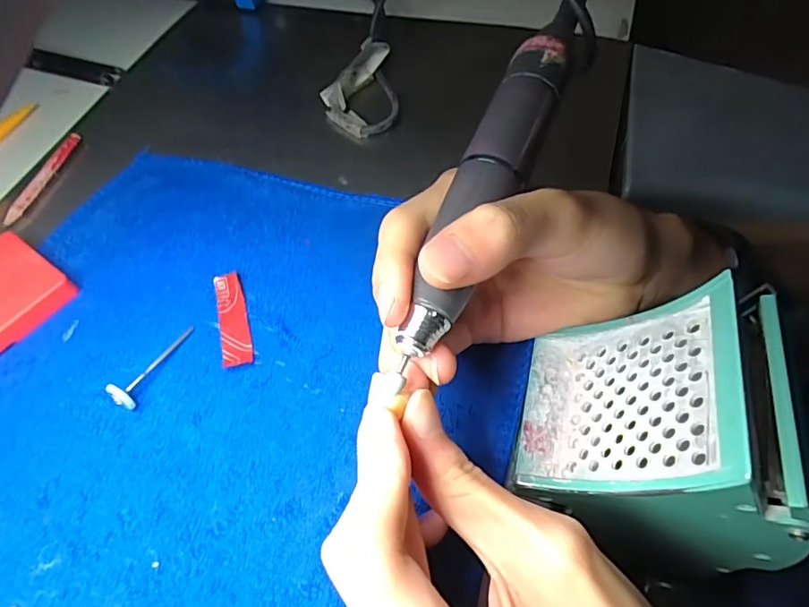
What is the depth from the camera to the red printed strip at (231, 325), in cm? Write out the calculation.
Edges: (229, 273), (239, 366)
Actual size across the view ≈ 4.7 cm
Apparent size = sqrt((239 - 229)^2 + (366 - 273)^2) = 94 px
Focal length ≈ 510 px
Depth = focal length * actual size / apparent size = 510 * 4.7 / 94 = 25.5 cm
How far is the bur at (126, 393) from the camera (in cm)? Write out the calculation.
Edges: (105, 391), (193, 329)
Actual size across the view ≈ 5.1 cm
Apparent size = sqrt((193 - 105)^2 + (391 - 329)^2) = 108 px
Depth = focal length * actual size / apparent size = 510 * 5.1 / 108 = 24.1 cm
